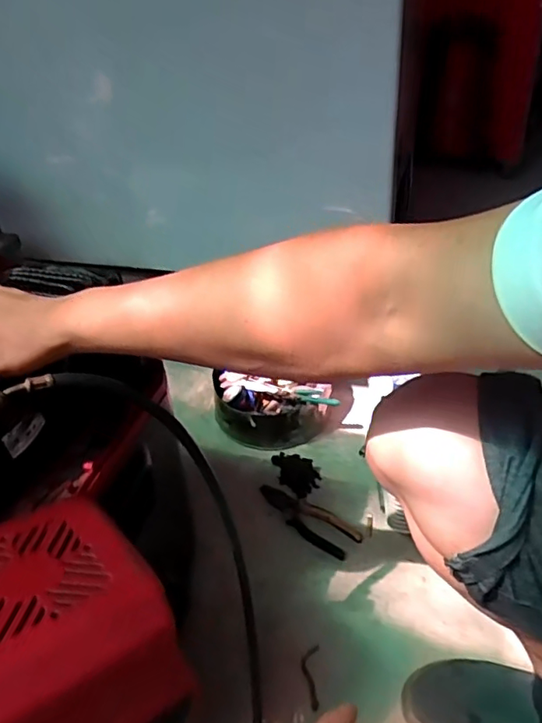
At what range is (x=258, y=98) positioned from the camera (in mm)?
1536

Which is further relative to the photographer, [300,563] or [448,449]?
[300,563]

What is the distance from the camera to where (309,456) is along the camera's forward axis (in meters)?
1.054

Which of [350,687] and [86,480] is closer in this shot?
[86,480]

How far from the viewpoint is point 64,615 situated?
0.365m

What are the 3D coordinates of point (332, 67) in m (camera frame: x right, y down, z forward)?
(0.147, -0.707, 1.344)

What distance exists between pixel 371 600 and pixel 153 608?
20.64 inches

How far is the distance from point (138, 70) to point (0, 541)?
4.664ft

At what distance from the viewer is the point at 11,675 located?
0.327 metres

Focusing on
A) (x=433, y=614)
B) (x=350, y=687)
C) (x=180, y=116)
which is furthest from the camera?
(x=180, y=116)

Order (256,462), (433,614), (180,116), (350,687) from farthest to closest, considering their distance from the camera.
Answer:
(180,116) → (256,462) → (433,614) → (350,687)

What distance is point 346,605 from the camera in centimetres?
81.9

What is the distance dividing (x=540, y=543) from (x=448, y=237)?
24.3 cm

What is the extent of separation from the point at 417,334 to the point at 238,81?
4.593 feet

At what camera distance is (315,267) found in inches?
12.93

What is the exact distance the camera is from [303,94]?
1476 mm

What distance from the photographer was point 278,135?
165.1 cm

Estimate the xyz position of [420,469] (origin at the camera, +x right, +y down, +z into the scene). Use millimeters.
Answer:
(114, 82, 426)

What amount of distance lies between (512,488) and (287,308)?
0.676ft

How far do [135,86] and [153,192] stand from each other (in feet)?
1.281

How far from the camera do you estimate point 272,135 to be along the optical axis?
5.419ft

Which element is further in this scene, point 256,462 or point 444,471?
point 256,462

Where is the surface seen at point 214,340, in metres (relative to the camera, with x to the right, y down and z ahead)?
(-0.038, -0.014, 0.374)
